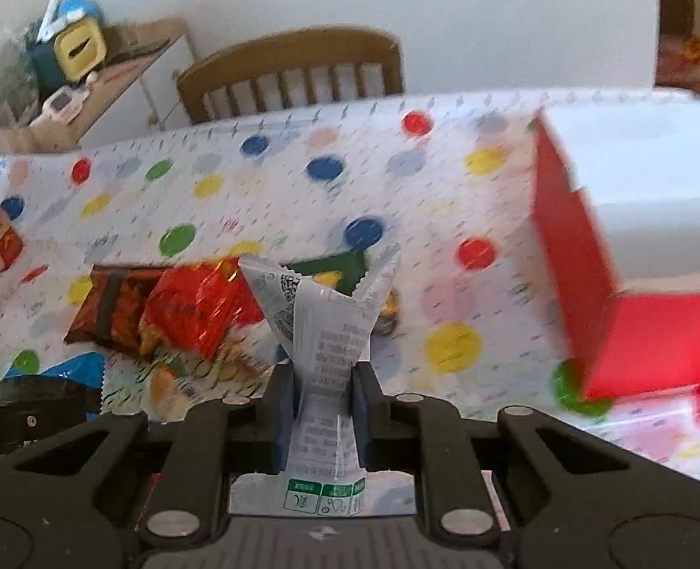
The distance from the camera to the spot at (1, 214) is 52.4 cm.
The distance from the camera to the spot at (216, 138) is 64.5 cm.
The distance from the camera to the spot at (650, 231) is 38.5 cm.
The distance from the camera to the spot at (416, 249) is 42.7 cm.
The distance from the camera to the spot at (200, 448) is 7.5 cm.
